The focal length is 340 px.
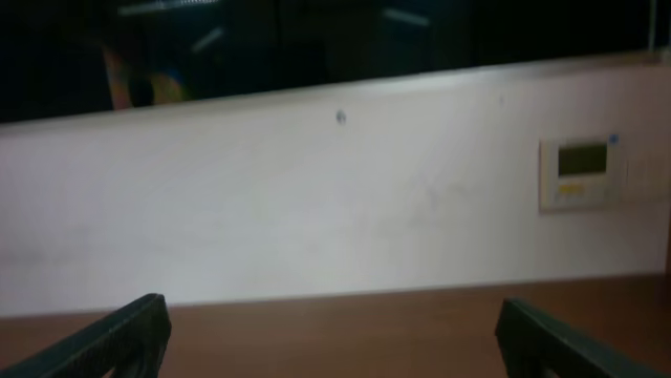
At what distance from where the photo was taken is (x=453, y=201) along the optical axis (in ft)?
2.044

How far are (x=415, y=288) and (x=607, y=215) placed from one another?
1.203ft

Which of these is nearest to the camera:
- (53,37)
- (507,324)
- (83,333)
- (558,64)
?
(83,333)

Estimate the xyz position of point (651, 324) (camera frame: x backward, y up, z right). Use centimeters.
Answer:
(-47.6, -19.3, 44.9)

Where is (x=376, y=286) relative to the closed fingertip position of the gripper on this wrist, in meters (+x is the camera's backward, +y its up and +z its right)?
(-0.563, -0.155, 0.086)

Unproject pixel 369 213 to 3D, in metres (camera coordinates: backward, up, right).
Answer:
(-0.637, -0.048, 0.069)

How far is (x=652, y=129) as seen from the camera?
57.8 centimetres

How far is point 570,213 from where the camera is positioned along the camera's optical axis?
61.0 centimetres

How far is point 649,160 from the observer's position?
585mm

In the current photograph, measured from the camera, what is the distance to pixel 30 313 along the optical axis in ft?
2.323

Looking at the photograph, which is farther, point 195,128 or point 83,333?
point 195,128

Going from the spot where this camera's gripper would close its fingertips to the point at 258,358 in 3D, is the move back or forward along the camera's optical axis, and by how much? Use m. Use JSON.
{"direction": "forward", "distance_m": 0.400}

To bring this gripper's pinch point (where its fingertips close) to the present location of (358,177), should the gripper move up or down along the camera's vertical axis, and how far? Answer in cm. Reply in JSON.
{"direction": "up", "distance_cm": 5.3}

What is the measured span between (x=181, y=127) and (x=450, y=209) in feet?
1.706

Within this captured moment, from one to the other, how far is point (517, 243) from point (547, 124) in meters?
0.219

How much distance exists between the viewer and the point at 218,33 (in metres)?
0.614

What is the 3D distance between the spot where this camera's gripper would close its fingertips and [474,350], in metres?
0.454

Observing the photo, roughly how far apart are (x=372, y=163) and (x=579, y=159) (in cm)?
36.1

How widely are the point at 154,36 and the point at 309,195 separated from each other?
40.9 centimetres

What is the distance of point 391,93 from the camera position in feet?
1.980

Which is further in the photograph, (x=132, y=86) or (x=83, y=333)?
(x=132, y=86)

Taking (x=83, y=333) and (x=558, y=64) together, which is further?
(x=558, y=64)

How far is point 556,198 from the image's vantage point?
1.985ft

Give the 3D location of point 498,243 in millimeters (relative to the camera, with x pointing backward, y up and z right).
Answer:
(-628, -102, 308)

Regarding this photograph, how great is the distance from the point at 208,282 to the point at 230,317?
0.313 feet

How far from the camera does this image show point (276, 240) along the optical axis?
65.5cm

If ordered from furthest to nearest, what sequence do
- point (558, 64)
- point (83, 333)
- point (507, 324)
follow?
point (558, 64) → point (507, 324) → point (83, 333)
